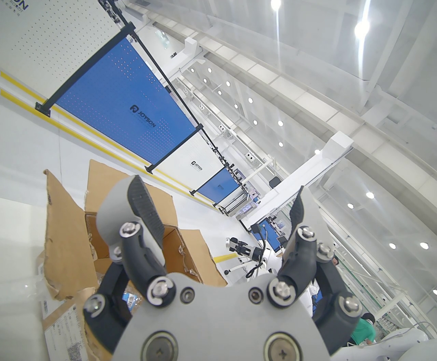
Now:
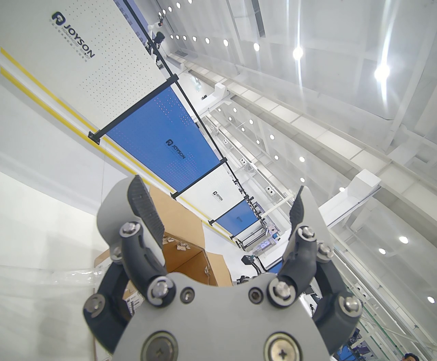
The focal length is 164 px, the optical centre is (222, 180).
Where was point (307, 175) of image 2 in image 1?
[285, 139]
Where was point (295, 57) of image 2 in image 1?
[273, 8]
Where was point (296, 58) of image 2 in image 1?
[275, 9]
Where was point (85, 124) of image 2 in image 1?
[30, 94]
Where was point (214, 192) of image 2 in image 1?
[193, 162]
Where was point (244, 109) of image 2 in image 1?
[220, 68]
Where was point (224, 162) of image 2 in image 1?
[200, 129]
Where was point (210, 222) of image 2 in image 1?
[191, 192]
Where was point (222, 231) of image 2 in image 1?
[204, 200]
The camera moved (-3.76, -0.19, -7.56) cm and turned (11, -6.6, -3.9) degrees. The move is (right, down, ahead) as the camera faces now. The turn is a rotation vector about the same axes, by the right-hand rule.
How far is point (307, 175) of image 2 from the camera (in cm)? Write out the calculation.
Same point in image 1: (285, 139)
Lens distortion: small
Corrected for the turn = (285, 139) rotated by (-11, 6.6, 3.9) degrees = (307, 175)
Disparity in x = 307 - 307 = 0 px, too small to triangulate
Depth by eye ≈ 953.6 cm
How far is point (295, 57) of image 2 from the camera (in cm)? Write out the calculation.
Same point in image 1: (273, 8)
Lens distortion: too large to triangulate
Depth by eye ≈ 734.3 cm
